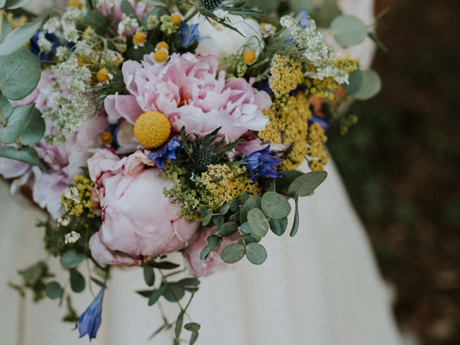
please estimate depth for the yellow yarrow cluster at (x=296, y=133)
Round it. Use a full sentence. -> The camera sees the yellow yarrow cluster at (x=296, y=133) at a depth of 60 centimetres.
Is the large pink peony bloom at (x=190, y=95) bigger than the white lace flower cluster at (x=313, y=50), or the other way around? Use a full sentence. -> Looking at the large pink peony bloom at (x=190, y=95) and the white lace flower cluster at (x=313, y=50), the one that is larger in reality is the large pink peony bloom.
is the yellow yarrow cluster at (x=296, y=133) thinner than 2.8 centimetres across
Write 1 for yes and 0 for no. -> 0
